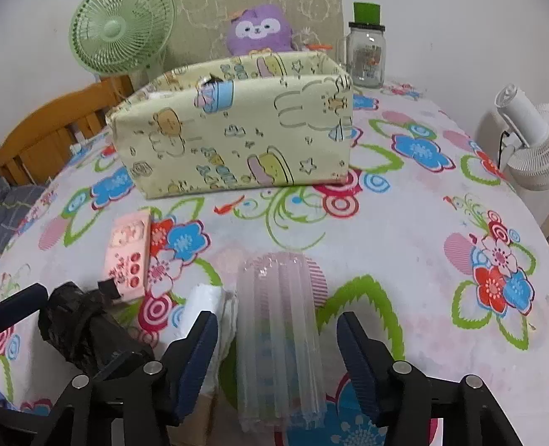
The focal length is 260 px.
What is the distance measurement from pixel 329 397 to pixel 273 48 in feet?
1.760

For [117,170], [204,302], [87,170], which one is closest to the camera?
[204,302]

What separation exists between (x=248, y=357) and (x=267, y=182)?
0.141 meters

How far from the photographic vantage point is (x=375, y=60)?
0.397 meters

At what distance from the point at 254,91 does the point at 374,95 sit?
34.8 cm

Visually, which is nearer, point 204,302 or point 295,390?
point 295,390

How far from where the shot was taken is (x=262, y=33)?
0.414 meters

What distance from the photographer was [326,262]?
16.7cm

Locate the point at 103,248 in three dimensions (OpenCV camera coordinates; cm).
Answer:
(-15.9, 1.9, 20.0)

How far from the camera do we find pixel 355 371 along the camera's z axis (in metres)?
0.080

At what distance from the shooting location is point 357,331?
3.51 inches

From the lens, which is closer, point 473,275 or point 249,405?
point 249,405

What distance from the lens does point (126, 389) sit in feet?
0.183

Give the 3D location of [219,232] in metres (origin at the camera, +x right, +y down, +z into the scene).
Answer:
(-0.042, 0.007, 0.196)

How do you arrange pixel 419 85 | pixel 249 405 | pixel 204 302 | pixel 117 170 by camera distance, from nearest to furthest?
1. pixel 249 405
2. pixel 204 302
3. pixel 117 170
4. pixel 419 85

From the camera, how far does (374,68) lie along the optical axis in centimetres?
40.8

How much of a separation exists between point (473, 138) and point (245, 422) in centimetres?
88.4

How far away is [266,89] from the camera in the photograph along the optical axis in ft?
0.518

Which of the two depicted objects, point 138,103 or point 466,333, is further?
point 138,103

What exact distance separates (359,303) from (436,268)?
65 millimetres

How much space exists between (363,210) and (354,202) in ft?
0.039

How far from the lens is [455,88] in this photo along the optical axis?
0.507 meters

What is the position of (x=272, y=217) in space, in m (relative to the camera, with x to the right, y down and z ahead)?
(-0.001, -0.004, 0.202)
